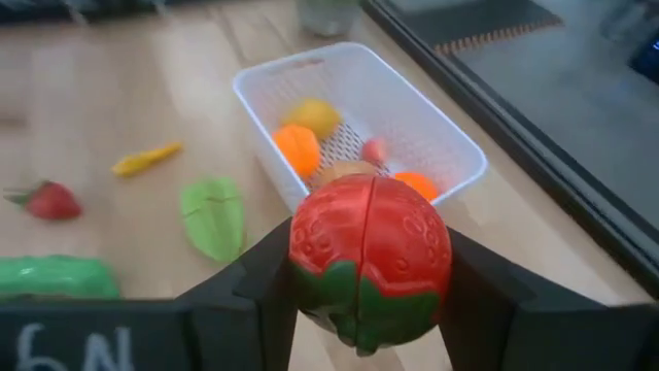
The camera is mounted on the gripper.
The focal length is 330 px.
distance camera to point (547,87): 79.2 in
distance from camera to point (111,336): 1.3 in
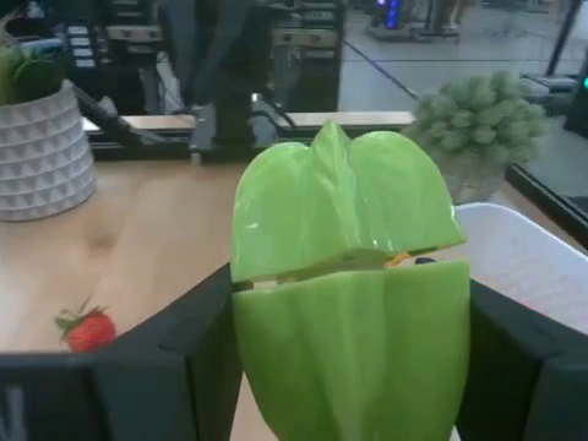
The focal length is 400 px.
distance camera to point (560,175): 95.7 in
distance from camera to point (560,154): 106.2 in
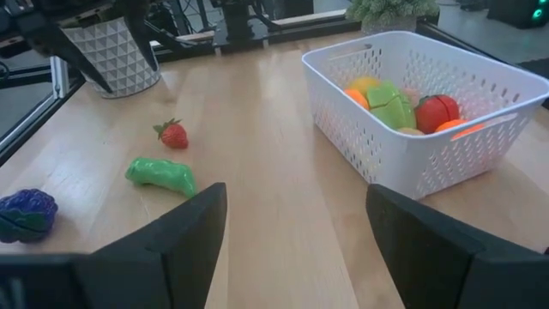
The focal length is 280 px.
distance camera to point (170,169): 11.6 in
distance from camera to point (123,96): 20.1 in
